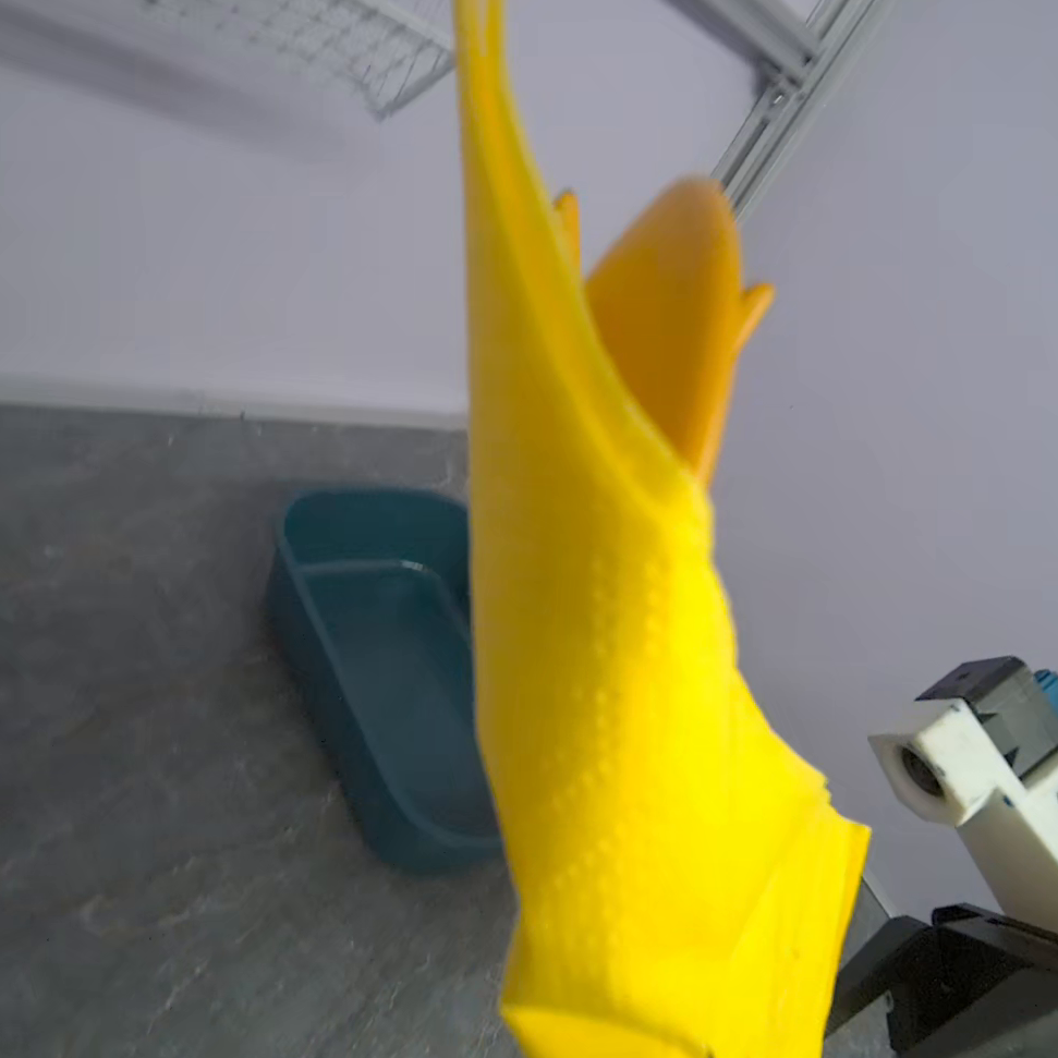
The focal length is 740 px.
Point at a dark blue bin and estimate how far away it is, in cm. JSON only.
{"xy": [366, 579], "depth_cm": 52.8}
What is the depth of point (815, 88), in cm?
65.2
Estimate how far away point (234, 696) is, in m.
0.423
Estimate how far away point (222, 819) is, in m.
0.380
